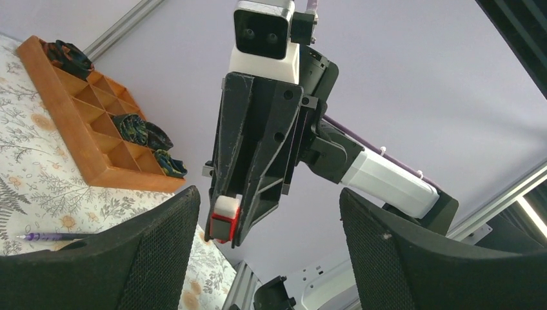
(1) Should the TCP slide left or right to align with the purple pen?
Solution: left
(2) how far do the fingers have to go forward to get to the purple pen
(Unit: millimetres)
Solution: 55 millimeters
